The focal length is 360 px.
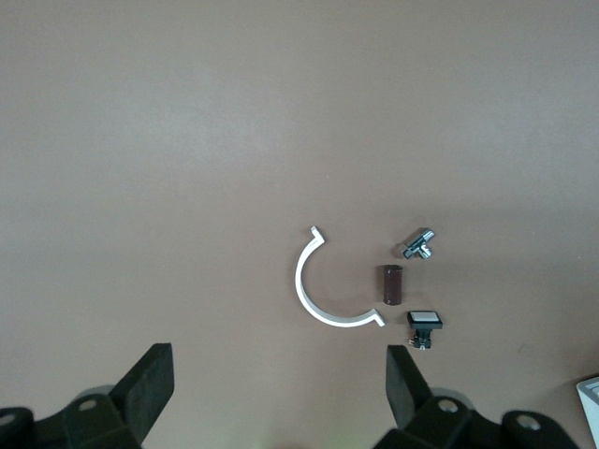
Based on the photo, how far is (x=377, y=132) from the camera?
1.850 feet

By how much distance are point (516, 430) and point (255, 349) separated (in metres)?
0.587

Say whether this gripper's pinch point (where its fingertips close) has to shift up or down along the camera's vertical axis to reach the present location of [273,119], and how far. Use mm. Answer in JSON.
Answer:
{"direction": "up", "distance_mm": 234}

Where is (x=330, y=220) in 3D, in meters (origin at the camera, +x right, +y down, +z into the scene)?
(0.046, -0.013, 0.593)

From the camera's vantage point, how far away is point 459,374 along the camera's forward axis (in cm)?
62.8

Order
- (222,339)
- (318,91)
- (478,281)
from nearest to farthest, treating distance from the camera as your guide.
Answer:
(318,91) < (478,281) < (222,339)

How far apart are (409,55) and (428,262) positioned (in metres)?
0.324

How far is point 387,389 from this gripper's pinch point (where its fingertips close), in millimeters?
59

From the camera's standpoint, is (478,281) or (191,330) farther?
(191,330)

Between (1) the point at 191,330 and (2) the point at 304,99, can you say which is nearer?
(2) the point at 304,99

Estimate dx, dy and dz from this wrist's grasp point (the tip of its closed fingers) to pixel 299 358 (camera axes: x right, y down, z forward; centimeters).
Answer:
(0.6, 16.8, 47.5)

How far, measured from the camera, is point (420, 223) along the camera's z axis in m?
0.585

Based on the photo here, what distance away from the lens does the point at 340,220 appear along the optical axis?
59.2 cm

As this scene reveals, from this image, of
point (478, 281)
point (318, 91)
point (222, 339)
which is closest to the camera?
point (318, 91)

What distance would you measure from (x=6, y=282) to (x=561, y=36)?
990mm

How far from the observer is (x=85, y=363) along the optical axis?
0.665m

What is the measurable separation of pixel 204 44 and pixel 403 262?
1.533ft

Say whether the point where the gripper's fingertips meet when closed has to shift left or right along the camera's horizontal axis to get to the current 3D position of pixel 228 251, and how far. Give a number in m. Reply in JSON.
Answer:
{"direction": "left", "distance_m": 0.114}

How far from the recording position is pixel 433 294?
60.5cm

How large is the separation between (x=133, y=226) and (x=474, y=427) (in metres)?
0.615

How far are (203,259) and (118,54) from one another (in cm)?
35.2

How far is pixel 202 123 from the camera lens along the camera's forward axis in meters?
0.577

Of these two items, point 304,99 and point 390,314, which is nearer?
point 304,99

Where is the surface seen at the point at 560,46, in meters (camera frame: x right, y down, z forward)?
(0.378, -0.268, 0.528)

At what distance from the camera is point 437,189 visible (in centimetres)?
57.4

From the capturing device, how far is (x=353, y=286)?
61.0 cm

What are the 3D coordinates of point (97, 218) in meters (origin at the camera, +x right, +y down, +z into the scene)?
(-0.349, -0.017, 0.614)
